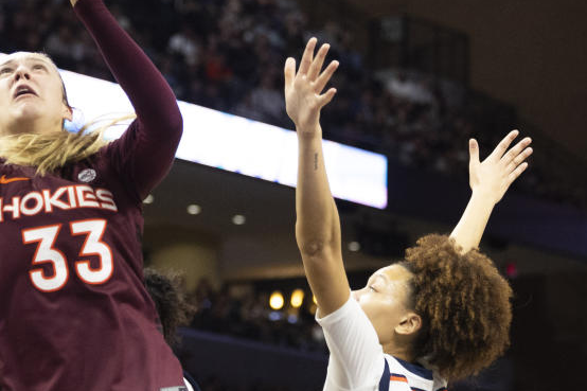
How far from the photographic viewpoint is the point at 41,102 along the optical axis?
11.1ft

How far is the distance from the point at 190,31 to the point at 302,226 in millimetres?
19311

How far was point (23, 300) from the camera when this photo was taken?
10.3 ft

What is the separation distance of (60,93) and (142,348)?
2.15 feet

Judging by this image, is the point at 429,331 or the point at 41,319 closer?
the point at 41,319

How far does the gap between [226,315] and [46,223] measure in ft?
62.5

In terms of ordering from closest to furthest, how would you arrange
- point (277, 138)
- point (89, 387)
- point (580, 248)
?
point (89, 387) → point (277, 138) → point (580, 248)

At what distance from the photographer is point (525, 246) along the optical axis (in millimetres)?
23826

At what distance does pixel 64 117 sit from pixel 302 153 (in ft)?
2.09

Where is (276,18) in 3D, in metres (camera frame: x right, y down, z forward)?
(-0.28, -2.82, 24.84)

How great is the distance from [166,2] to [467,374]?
18.9 metres

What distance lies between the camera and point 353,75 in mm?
24220

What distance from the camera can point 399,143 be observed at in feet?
74.7

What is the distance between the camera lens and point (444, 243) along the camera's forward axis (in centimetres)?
408

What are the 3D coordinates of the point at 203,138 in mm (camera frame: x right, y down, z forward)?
(-1081, -690, 18819)

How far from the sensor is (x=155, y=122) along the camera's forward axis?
3.29m

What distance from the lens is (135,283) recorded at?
3233 mm

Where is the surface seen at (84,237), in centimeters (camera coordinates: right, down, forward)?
(-43, 9, 319)

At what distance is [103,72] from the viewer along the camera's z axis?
739 inches

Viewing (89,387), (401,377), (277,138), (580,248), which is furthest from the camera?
(580,248)

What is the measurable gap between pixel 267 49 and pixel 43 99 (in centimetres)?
2007

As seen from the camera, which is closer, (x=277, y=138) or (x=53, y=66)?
(x=53, y=66)

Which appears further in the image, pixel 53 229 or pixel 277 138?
pixel 277 138
